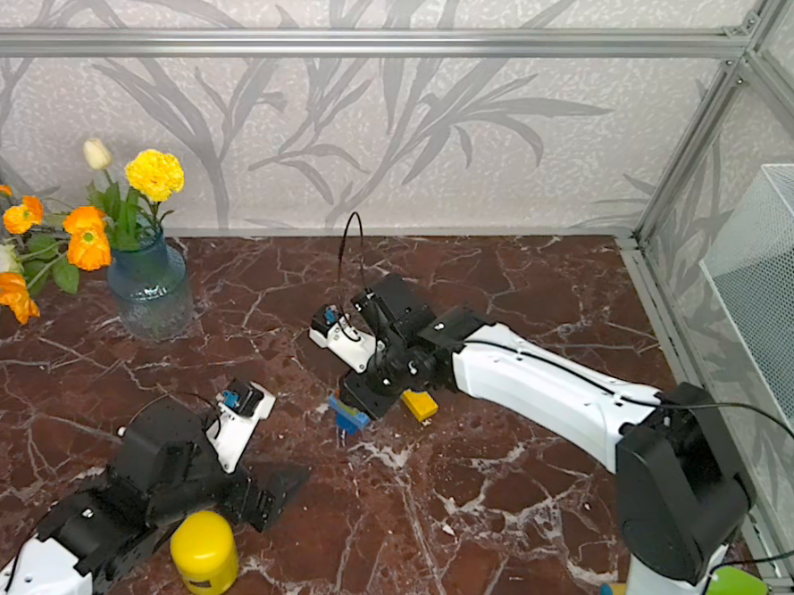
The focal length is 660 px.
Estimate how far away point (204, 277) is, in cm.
117.2
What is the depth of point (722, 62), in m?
0.995
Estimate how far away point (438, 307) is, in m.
1.137
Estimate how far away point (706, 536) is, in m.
0.493
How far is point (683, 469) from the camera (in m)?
0.529
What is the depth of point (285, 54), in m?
1.006
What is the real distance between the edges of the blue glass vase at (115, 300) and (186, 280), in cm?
11.1
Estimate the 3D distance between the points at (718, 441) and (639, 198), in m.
0.825
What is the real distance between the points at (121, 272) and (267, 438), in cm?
33.3
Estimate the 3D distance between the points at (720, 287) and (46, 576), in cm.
87.7
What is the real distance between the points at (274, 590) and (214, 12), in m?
0.797
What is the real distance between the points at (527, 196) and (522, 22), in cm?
35.0
